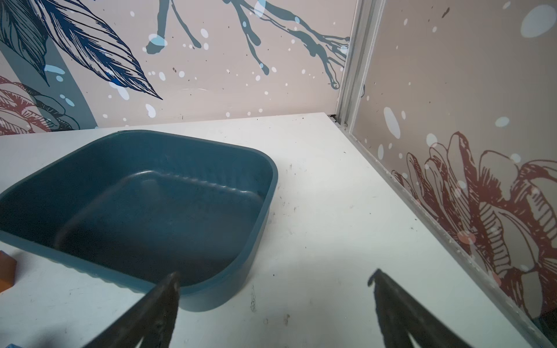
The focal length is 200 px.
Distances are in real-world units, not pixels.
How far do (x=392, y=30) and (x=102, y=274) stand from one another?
482 mm

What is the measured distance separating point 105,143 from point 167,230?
0.141 m

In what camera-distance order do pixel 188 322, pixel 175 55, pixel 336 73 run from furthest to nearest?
pixel 336 73 > pixel 175 55 > pixel 188 322

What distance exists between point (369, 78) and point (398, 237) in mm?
324

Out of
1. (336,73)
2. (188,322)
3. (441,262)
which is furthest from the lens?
(336,73)

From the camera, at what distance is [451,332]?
2.37 inches

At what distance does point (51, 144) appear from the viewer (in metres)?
0.362

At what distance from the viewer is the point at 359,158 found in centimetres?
34.8

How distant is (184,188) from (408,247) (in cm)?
29.3

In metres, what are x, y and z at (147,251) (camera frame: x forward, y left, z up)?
(0.207, 0.138, -0.080)

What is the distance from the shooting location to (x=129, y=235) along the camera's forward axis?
8.67 inches

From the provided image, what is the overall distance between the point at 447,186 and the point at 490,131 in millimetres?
86

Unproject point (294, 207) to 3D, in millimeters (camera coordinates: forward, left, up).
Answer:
(261, -22, -46)

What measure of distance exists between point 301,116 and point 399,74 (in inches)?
8.08

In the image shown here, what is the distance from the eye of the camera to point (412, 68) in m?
0.309

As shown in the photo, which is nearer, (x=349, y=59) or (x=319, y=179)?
(x=319, y=179)

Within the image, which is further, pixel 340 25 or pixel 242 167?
pixel 340 25

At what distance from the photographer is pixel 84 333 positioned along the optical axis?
0.522 feet

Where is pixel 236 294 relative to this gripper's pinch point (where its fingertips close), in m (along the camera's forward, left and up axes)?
(0.088, 0.037, -0.057)

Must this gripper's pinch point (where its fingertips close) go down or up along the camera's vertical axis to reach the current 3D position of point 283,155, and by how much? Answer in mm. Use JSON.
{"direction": "up", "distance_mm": 75}

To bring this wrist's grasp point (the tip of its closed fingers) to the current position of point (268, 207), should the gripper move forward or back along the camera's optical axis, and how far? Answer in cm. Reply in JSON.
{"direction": "forward", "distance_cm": 8.0}

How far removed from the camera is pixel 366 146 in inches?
17.97

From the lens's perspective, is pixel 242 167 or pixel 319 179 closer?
pixel 242 167

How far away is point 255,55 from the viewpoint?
413 millimetres

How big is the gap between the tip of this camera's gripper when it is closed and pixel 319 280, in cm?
12.0

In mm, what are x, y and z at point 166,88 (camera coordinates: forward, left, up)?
(416, 237, 163)

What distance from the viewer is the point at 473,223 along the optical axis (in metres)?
0.251
